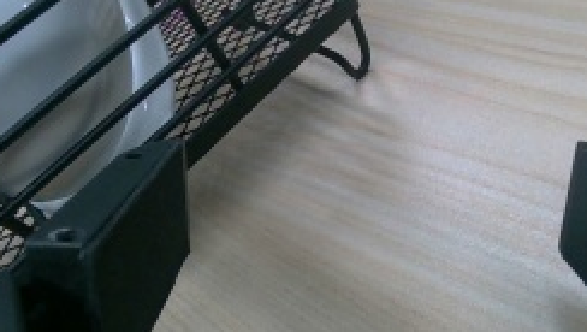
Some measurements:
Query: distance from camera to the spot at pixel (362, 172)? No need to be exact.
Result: It's roughly 14 centimeters from the lens.
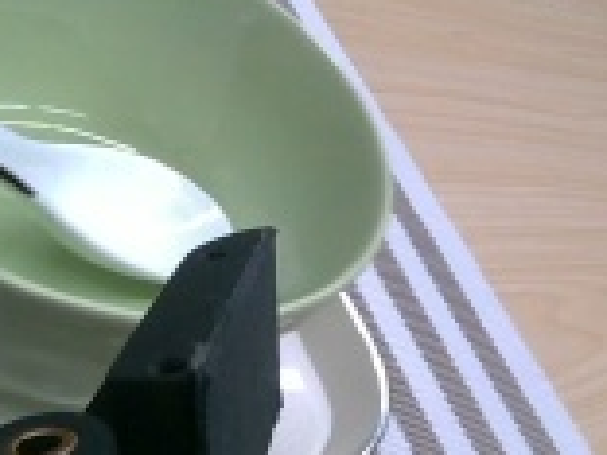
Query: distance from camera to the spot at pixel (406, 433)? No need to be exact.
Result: It's roughly 24 centimeters from the lens.
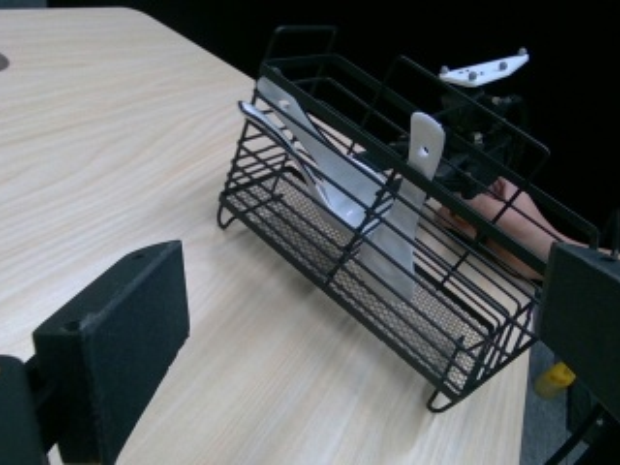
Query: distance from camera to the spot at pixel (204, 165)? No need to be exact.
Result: It's roughly 36 centimeters from the lens.
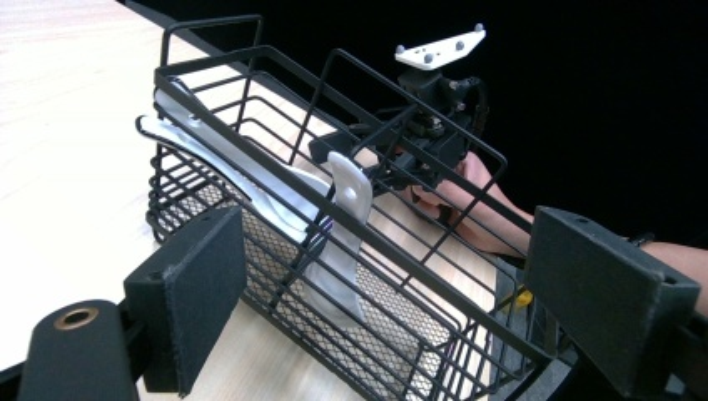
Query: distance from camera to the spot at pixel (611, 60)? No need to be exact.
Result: It's roughly 81 centimeters from the lens.
